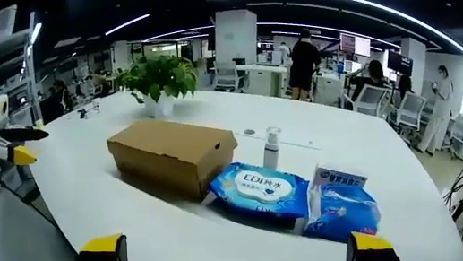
For the potted plant to come early in a sideways sweep across the picture, which side should the sweep start on, right or left? left
Which of the potted plant or the blue wipes pack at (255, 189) would a ball rolled straight from the camera at constant speed take longer to hit, if aimed at each in turn? the potted plant
If you flipped this picture across its vertical axis, on which side of the potted plant would the blue wipes pack be: left or right? left
Imagine walking toward the camera from a point far beyond both objects along its line of sight. Which would you reach first, the blue wipes pack or the potted plant? the potted plant
